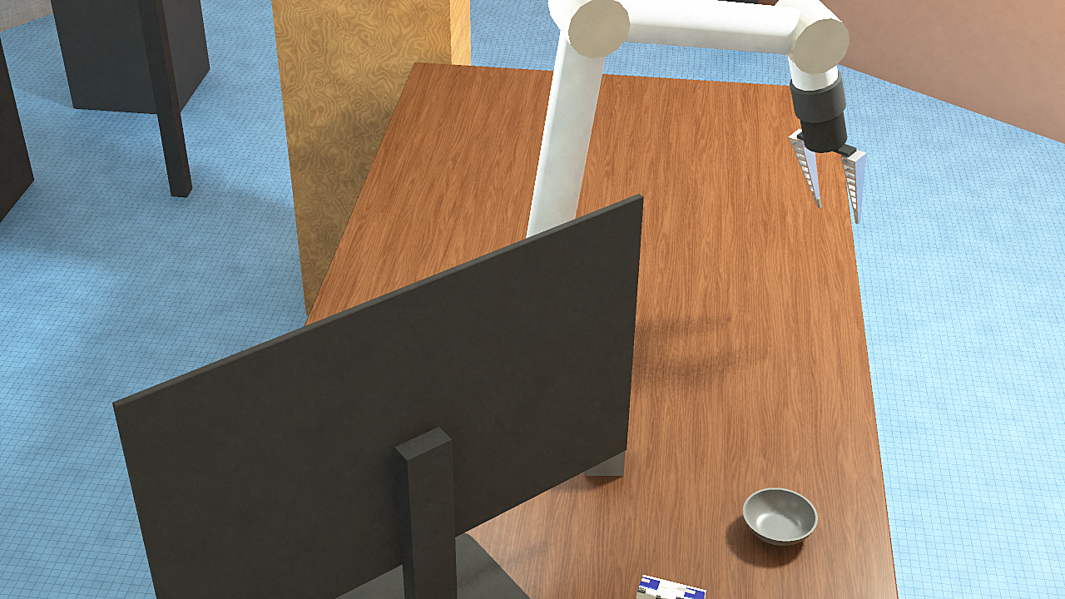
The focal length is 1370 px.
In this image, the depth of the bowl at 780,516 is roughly 1.73 m.
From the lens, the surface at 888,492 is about 2.77 m away.
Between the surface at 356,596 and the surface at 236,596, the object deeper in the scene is the surface at 356,596.
